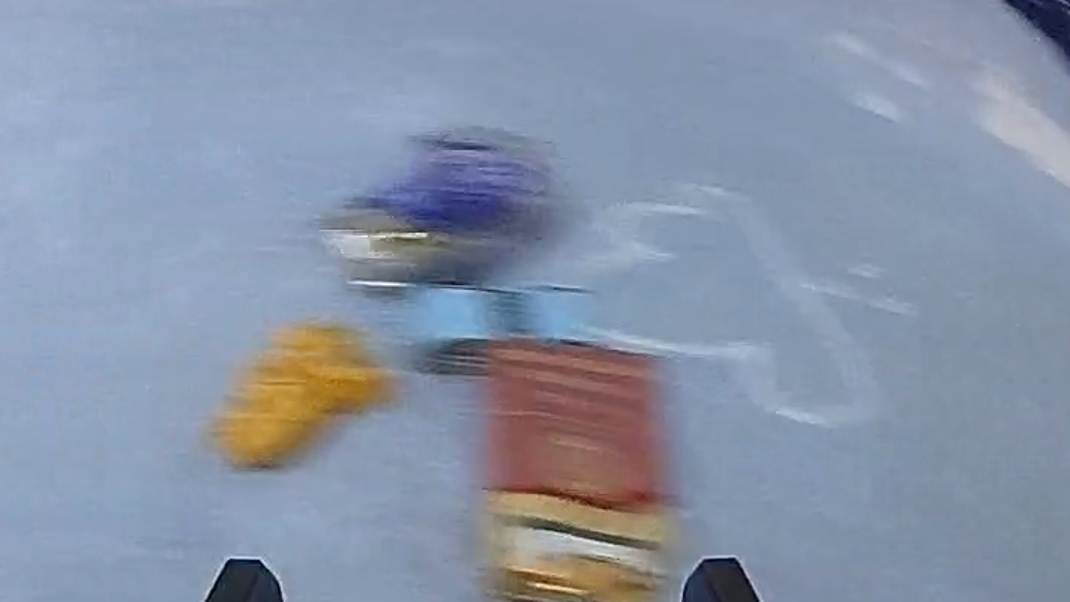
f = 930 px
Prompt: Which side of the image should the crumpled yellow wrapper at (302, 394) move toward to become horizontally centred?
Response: right

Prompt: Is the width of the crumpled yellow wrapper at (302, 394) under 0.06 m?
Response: yes

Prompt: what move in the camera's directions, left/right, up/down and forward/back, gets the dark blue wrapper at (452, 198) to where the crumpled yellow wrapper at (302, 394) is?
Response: 0.041 m to the left / 0.063 m down / 0.050 m back

